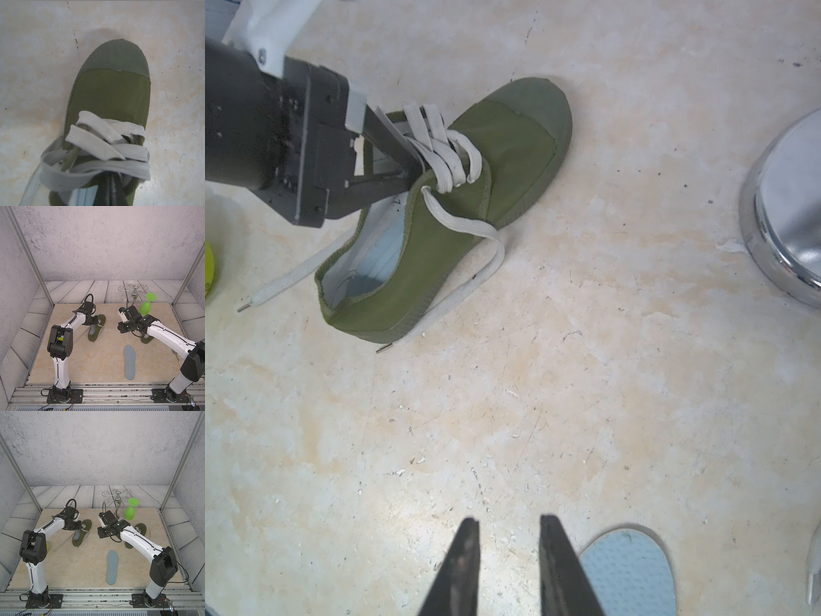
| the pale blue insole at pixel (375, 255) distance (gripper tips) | 9.2 inches |
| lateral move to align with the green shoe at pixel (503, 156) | left by 0.3 inches |
